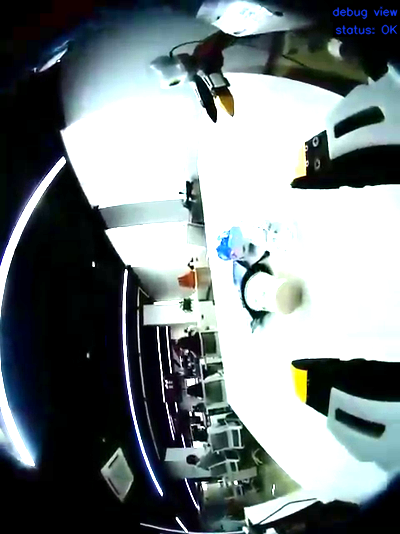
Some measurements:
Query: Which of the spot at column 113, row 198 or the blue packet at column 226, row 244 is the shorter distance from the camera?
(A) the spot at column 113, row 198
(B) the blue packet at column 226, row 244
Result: B
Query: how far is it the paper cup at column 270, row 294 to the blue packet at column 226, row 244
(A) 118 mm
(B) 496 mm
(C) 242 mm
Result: C
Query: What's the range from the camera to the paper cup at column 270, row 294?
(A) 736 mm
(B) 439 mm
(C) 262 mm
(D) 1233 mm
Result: C
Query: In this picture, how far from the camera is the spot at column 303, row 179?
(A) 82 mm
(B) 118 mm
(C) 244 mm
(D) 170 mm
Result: A
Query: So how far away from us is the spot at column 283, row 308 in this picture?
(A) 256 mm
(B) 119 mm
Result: A
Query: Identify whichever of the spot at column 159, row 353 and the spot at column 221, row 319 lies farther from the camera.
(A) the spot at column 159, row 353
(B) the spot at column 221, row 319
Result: A
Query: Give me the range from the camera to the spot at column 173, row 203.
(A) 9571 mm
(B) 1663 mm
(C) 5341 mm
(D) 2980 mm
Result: D
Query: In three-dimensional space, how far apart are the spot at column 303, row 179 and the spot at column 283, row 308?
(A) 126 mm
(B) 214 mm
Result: B
